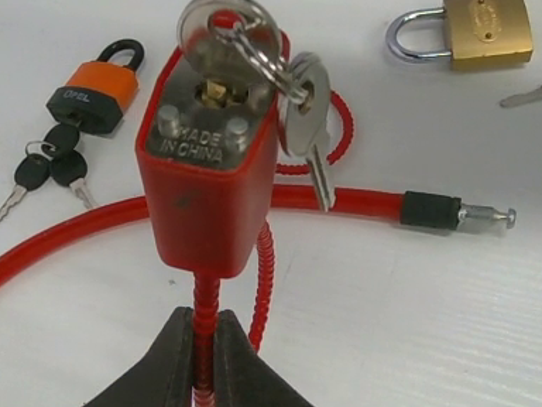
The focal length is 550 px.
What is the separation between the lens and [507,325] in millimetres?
243

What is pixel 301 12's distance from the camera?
1.205ft

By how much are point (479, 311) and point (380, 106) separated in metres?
0.13

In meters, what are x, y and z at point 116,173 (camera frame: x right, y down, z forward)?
(-0.092, -0.018, 0.324)

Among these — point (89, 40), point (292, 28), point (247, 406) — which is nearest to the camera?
point (247, 406)

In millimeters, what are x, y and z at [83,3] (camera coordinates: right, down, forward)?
(-142, -151, 415)

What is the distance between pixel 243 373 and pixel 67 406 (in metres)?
0.20

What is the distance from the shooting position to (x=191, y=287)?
0.28m

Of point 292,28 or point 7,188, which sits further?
point 292,28

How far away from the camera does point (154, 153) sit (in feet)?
0.26

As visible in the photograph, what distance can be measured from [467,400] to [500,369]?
19mm

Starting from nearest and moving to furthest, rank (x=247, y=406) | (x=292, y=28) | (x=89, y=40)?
(x=247, y=406) → (x=292, y=28) → (x=89, y=40)

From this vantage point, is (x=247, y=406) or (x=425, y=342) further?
(x=425, y=342)

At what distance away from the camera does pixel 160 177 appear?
3.15 inches

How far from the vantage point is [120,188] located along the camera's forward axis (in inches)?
12.48

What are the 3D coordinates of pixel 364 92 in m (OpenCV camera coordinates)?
(0.052, -0.062, 0.323)

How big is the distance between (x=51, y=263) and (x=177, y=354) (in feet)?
0.72

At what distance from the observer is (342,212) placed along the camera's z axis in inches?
11.22

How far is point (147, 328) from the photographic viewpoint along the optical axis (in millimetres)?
268

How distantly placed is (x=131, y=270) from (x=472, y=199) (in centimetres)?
17.6

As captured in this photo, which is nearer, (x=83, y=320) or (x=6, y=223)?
(x=83, y=320)

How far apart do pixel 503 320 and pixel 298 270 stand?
9.3 centimetres

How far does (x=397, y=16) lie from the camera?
0.35 metres
